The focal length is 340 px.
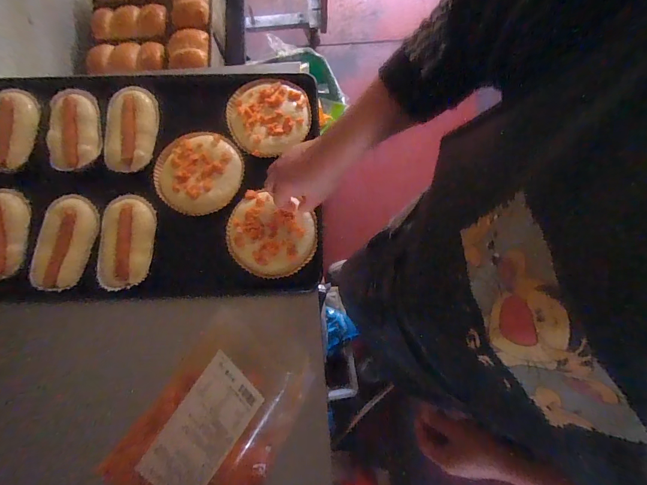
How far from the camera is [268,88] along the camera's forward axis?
62.5 centimetres

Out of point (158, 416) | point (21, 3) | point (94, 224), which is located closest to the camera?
point (158, 416)

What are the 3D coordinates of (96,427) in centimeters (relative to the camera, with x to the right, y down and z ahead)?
(-35.0, 28.5, 53.0)

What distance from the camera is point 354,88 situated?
174.7cm

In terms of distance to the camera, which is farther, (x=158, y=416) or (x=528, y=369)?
(x=158, y=416)

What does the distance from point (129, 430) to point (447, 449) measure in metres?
0.46

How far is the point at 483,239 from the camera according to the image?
0.27m

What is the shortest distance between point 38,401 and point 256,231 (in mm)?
426

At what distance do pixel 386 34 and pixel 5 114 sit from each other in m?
1.64

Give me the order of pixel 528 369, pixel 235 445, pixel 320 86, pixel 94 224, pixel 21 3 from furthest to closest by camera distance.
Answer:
pixel 320 86 → pixel 21 3 → pixel 94 224 → pixel 235 445 → pixel 528 369

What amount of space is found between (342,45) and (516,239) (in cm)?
177.6

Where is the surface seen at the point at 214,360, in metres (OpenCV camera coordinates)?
(-0.154, 0.166, 0.485)

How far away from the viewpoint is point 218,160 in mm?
597

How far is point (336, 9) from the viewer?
175.2 centimetres

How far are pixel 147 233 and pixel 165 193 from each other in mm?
75

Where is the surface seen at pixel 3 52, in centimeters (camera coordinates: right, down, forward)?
(-66.3, -39.3, 71.2)

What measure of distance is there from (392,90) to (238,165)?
302mm

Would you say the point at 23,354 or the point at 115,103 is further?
the point at 115,103

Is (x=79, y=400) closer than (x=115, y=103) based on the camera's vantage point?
Yes

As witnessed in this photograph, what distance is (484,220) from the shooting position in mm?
267

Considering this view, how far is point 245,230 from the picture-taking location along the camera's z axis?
0.57 meters

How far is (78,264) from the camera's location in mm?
565

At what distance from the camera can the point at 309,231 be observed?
575mm
